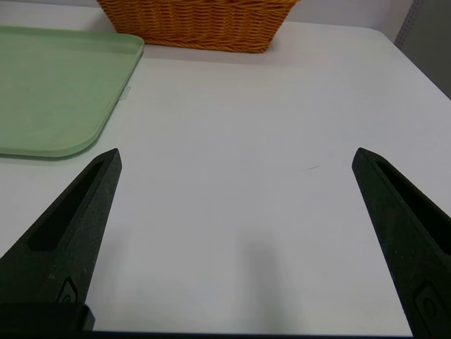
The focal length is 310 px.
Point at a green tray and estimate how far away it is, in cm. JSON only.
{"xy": [13, 87], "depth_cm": 34.0}
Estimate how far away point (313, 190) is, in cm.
25.3
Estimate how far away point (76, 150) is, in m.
0.27
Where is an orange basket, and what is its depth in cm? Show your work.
Position in the image: (222, 25)
Endpoints: (114, 26), (279, 26)
Size in pixels = 279 - 114 = 165 px
Physical size ≈ 23.3 cm
Depth = focal length × physical size / size in pixels = 310 × 23.3 / 165 = 43.8 cm
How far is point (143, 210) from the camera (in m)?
0.23
